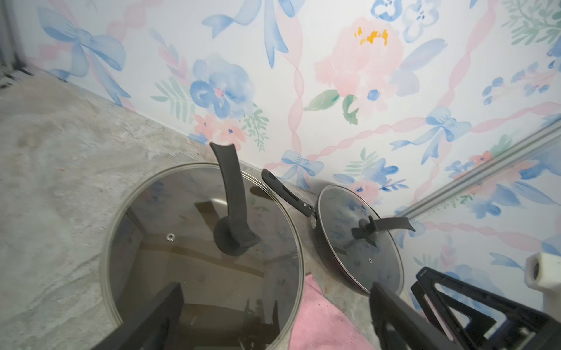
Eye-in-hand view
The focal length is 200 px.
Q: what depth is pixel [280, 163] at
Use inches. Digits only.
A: 24.9
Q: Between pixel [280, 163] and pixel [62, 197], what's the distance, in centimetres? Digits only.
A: 48.3
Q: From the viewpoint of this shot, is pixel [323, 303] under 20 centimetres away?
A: No
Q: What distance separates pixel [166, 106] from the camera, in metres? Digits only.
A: 0.495
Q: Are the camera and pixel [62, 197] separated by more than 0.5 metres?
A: No
